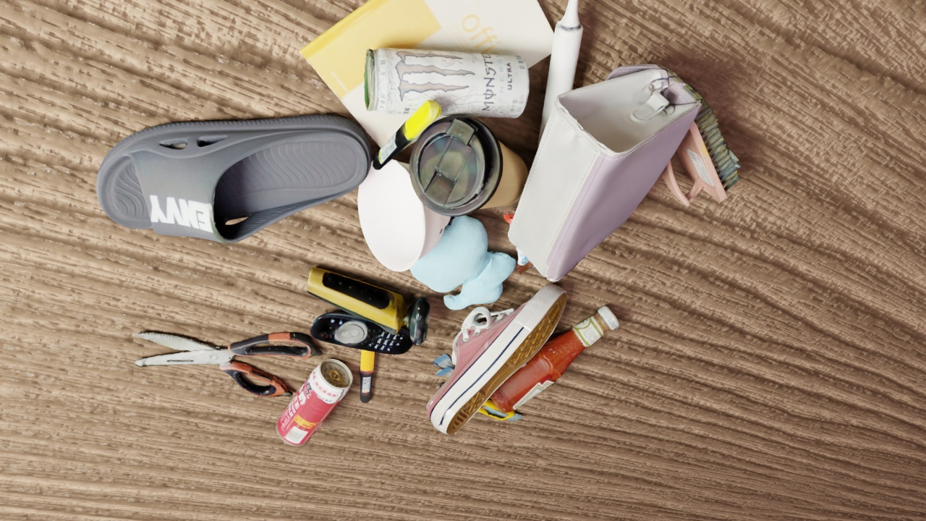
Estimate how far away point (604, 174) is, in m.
0.62
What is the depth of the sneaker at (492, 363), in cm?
85.2
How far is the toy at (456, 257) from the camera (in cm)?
78.8
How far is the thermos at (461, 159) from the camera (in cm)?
65.1
